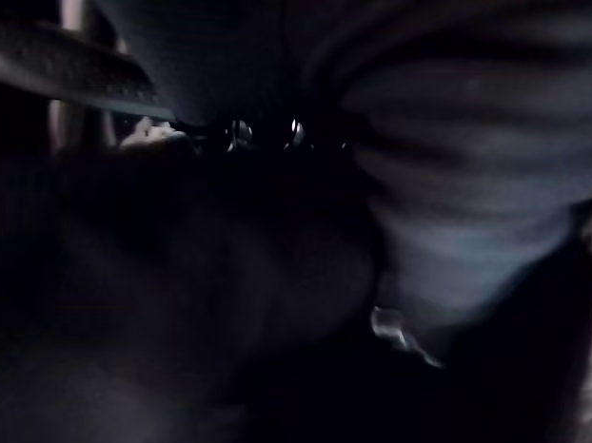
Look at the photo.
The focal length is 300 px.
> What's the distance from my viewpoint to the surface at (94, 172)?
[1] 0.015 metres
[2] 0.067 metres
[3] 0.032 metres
2
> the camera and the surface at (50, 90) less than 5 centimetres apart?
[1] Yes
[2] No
2
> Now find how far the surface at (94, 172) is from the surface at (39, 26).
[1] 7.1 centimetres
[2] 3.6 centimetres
1
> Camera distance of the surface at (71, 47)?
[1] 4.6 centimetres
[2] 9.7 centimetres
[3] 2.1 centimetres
2
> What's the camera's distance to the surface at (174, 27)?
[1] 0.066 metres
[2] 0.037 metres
1
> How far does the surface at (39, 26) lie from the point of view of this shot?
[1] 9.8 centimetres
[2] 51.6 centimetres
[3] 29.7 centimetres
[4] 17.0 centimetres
1
